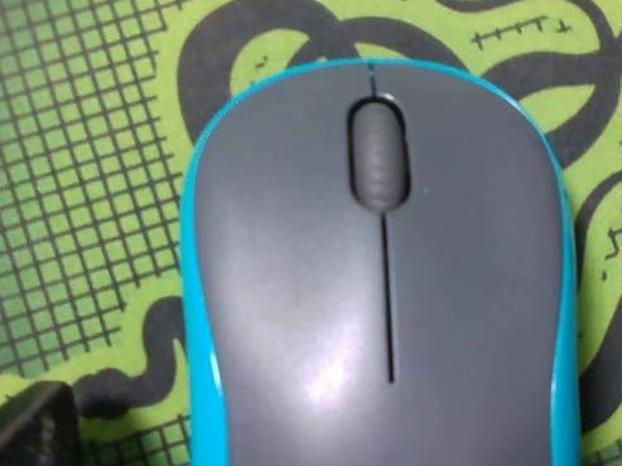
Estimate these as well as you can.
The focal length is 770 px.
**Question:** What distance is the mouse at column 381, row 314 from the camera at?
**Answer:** 0.097 meters, roughly.

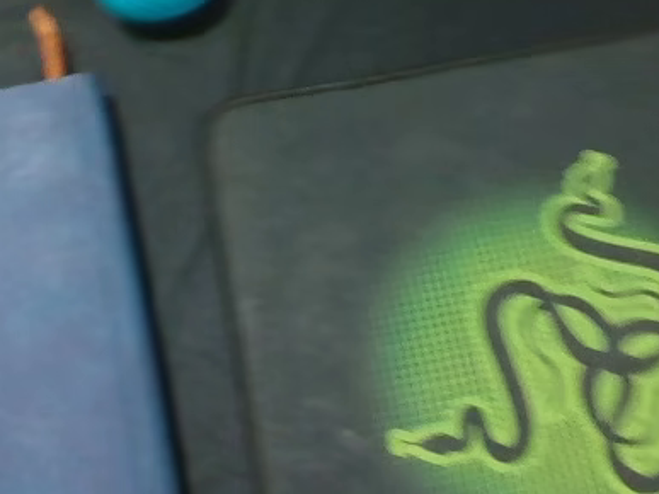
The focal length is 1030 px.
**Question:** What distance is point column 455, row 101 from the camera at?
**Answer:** 0.456 meters, roughly.

